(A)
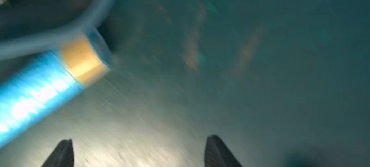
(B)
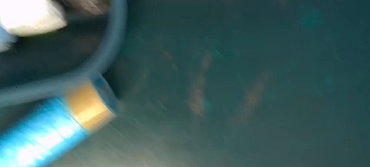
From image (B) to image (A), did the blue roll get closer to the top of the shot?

yes

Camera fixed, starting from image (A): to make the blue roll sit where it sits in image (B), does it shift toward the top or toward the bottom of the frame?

toward the bottom

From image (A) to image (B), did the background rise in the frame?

no

